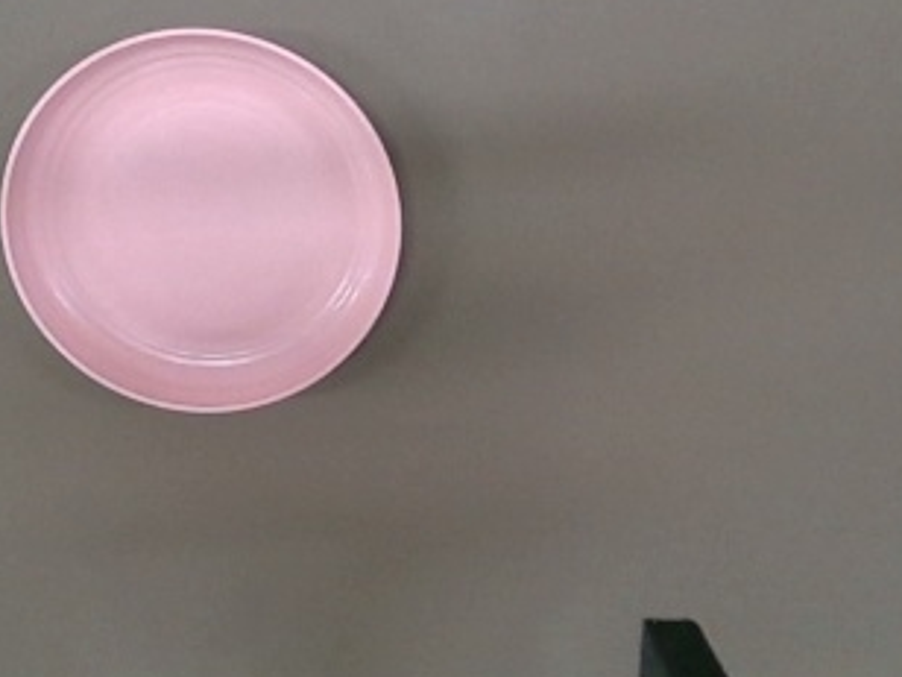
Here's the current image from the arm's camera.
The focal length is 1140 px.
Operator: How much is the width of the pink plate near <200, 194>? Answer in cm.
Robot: 19.7 centimeters or so.
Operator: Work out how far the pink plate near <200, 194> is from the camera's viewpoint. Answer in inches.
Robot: That's 23.0 inches.
